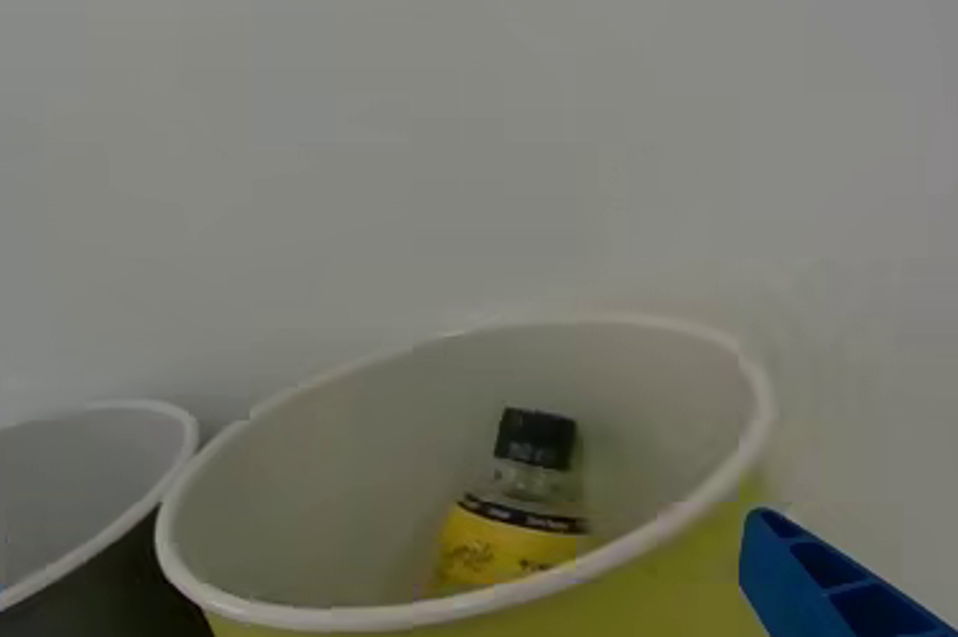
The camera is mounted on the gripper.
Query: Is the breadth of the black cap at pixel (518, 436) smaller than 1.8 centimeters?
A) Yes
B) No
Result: B) No
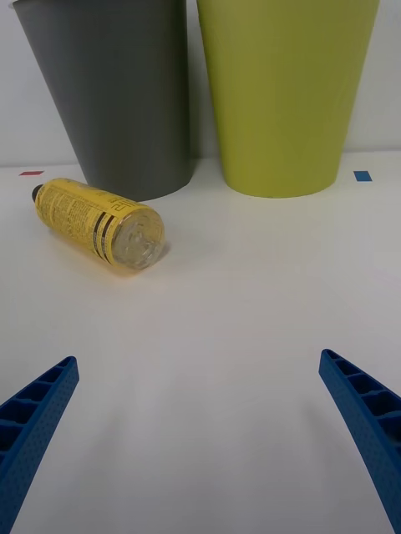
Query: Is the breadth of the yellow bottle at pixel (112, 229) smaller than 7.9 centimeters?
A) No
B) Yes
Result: B) Yes
